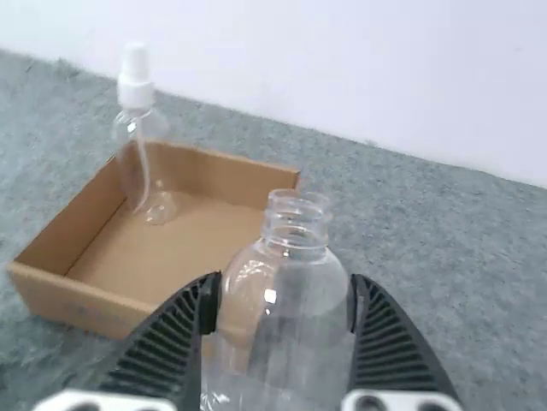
The white cap at (135, 86) — how long is it?
[1] 0.02 m
[2] 0.04 m
[2]

To grasp the white cap at (135, 86), what opening width is needed? (Unit: meters) A rough figure will do.
0.02 m

distance from camera to the white cap at (135, 86)?
[1] 0.39 m
[2] 0.17 m
[3] 0.26 m
[4] 0.11 m
[3]

Find the distance between the box at (99, 269) and the camera.
[1] 0.30 m
[2] 0.65 m
[3] 3.06 m
[4] 1.41 m
[1]

